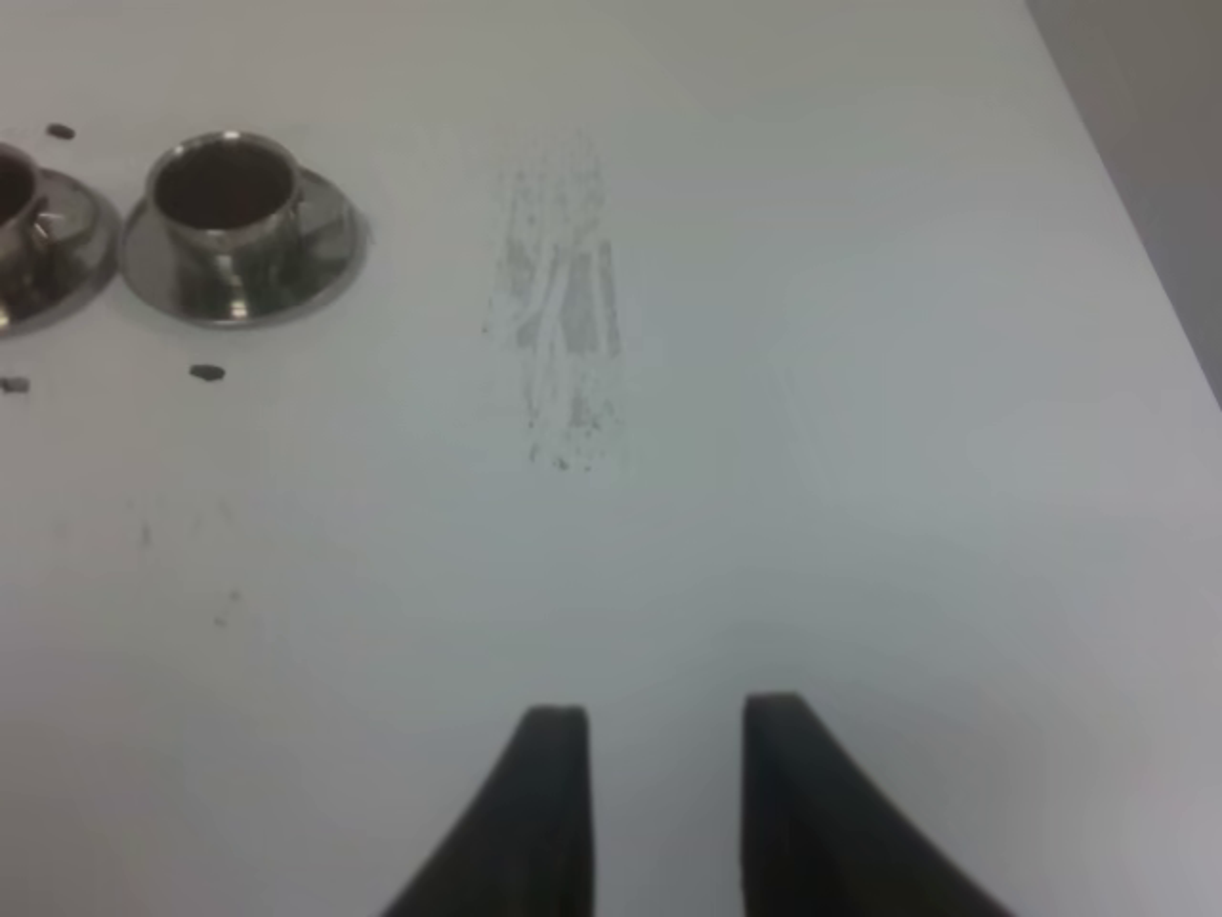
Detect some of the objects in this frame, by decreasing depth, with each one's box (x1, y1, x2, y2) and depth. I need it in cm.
metal saucer: [120, 168, 367, 327]; 46.9 cm
metal saucer: [0, 170, 120, 336]; 46.5 cm
metal cup: [145, 132, 302, 319]; 46.1 cm

